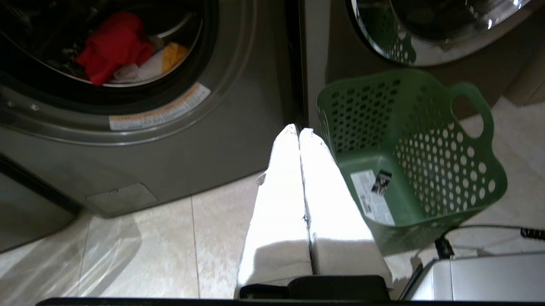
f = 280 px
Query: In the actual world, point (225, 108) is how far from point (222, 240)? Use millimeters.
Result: 379 mm
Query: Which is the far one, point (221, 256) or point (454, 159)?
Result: point (221, 256)
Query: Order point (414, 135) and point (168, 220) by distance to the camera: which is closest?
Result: point (414, 135)
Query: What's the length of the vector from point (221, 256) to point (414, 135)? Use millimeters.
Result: 616 mm
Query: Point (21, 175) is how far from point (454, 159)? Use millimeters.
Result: 1055 mm
